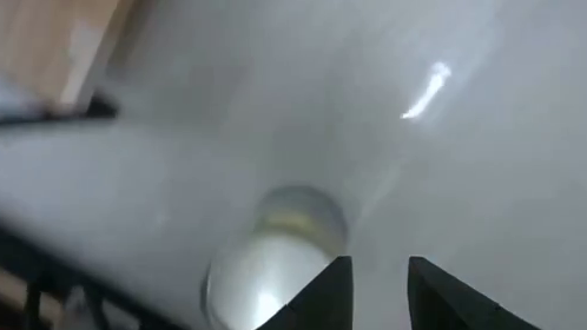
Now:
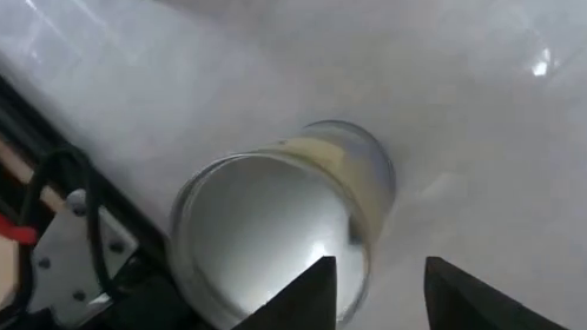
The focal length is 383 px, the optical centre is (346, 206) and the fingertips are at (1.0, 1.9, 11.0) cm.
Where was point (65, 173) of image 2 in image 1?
[59, 285]
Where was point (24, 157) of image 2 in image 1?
[16, 279]
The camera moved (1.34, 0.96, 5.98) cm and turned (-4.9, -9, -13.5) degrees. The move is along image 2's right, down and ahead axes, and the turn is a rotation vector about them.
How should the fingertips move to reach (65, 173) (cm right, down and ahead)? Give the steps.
Match in image 1: (59, 285)
Lens distortion: small
Corrected for the turn = (59, 285) rotated by (4.9, 9, 13.5) degrees = (139, 191)
Parallax in x = 139 - 65 = 74 px
Pixels from centre = 139 - 346 = -207 px
Depth = (focal length · move right - pixels from centre · move ahead) / parallax = (383 · 1.34 - (-207) · 5.98) / 74 = (513.22 - (-1237.86)) / 74 = 1751.08 / 74 = 23.7 cm
Right of the camera ≈ -17.6 cm
Down from the camera ≈ -2.0 cm
From the fingertips = (right, down, depth) - fingertips = (-17.6, -2.0, 23.7) - (1.0, 1.9, 11.0) = (-18.6, -3.9, 12.7) cm
Between the fingers? no
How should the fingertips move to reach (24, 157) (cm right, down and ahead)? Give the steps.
Match in image 1: (16, 279)
Lens distortion: small
Corrected for the turn = (16, 279) rotated by (4.9, 9, 13.5) degrees = (107, 176)
Parallax in x = 107 - 24 = 83 px
Pixels from centre = 107 - 346 = -239 px
Depth = (focal length · move right - pixels from centre · move ahead) / parallax = (383 · 1.34 - (-239) · 5.98) / 83 = (513.22 - (-1429.22)) / 83 = 1942.44 / 83 = 23.4 cm
Right of the camera ≈ -20.0 cm
Down from the camera ≈ -3.0 cm
From the fingertips = (right, down, depth) - fingertips = (-20.0, -3.0, 23.4) - (1.0, 1.9, 11.0) = (-21.0, -4.9, 12.4) cm
Between the fingers? no
